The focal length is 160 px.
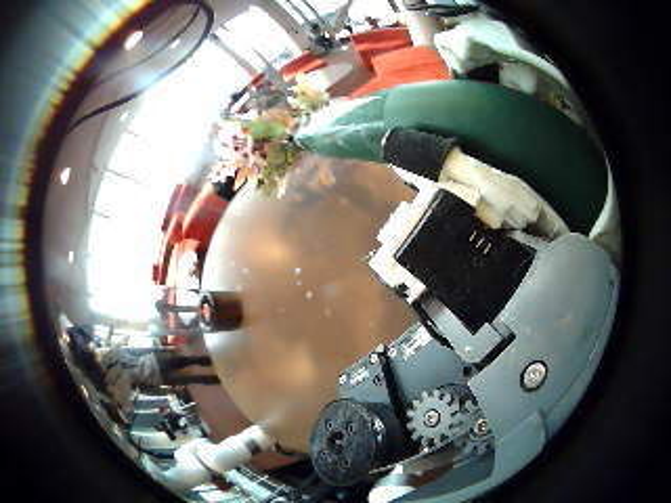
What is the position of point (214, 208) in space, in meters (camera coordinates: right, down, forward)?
(-1.087, -0.370, 1.265)

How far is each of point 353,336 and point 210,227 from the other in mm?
1790

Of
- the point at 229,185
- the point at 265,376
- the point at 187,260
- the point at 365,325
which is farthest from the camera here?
the point at 187,260

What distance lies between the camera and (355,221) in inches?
11.97

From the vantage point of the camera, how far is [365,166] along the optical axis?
1.046 feet

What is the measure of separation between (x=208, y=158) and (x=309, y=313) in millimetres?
5547

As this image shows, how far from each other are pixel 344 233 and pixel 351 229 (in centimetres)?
1.5

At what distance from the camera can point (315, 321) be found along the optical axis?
0.295 metres

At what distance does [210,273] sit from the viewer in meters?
0.526

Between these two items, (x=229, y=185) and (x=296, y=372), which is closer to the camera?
(x=296, y=372)

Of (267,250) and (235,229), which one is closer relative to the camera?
(267,250)

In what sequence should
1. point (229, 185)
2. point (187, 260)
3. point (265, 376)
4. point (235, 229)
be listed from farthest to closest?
point (187, 260) → point (229, 185) → point (235, 229) → point (265, 376)

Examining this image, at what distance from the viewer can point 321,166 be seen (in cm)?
37.7

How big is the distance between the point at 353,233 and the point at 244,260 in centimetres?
33.6

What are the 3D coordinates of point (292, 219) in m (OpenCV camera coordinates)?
(-0.092, -0.071, 0.381)

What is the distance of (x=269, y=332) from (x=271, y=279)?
5.09 inches

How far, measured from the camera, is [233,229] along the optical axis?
50.3 cm

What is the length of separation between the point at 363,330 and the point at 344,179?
31.0cm

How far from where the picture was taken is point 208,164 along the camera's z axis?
3.630 meters

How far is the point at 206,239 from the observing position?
1531 millimetres

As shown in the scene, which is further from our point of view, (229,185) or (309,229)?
(229,185)

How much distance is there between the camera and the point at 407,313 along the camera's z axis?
227mm

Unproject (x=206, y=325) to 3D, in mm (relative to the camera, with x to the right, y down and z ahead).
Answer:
(-329, 209, 325)
